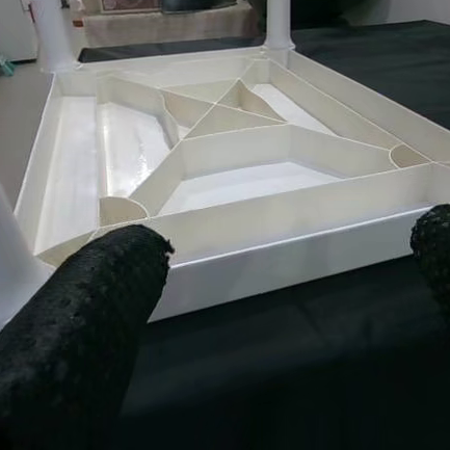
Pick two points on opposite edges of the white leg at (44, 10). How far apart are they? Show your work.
Physical size ≈ 3.5 cm
Edges: (33, 13), (60, 6)
Size in pixels = sqrt((60 - 33)^2 + (13 - 6)^2) = 28 px
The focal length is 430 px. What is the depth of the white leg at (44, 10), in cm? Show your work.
Distance = focal length * physical size / size in pixels = 430 * 3.5 / 28 = 53.8 cm
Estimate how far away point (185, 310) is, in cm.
23.4
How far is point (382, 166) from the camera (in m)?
0.346
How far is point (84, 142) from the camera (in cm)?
44.1
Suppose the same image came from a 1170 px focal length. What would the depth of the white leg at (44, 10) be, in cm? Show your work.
Distance = focal length * physical size / size in pixels = 1170 * 3.5 / 28 = 146.2 cm
